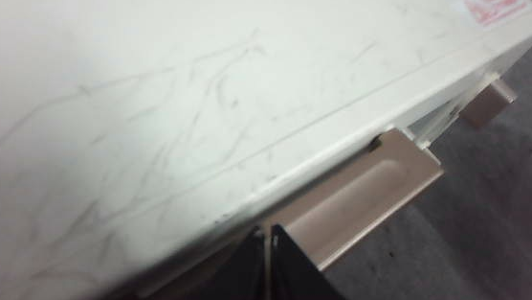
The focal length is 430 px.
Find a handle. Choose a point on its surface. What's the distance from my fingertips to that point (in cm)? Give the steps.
Where the fingertips would meet: at (268, 222), depth ≈ 13.3 cm
Handle: at (362, 196), depth ≈ 15.5 cm
Ahead = object depth - fingertip depth = 15.5 - 13.3 = 2.2 cm
Right of the fingertips ≈ 3.3 cm
Down from the fingertips ≈ -0.5 cm
Distance = sqrt(ahead^2 + right^2 + down^2) = sqrt(2.2^2 + 3.3^2 + (-0.5)^2) = 4.0 cm
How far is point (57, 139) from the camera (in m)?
0.123
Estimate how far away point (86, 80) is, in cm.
13.7
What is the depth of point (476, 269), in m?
0.382
